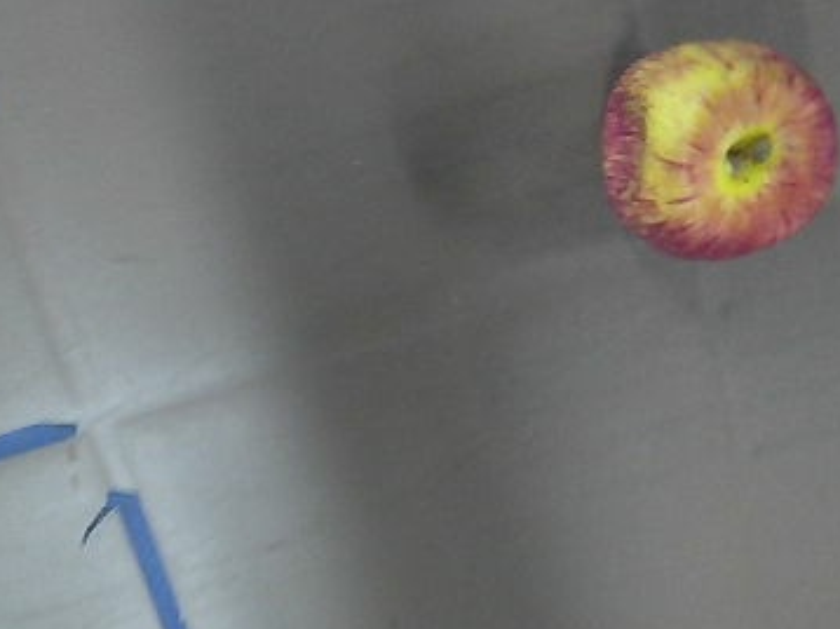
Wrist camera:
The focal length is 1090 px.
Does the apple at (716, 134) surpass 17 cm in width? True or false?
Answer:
false
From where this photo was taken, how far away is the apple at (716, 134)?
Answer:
36 cm
